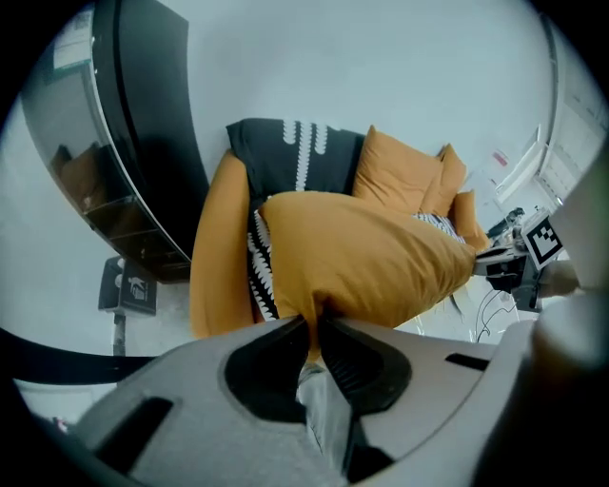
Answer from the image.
viewer distance to point (210, 233) = 278 millimeters
point (346, 136) or point (274, 115) nearer camera = point (274, 115)
depth to point (258, 200) = 578 millimeters
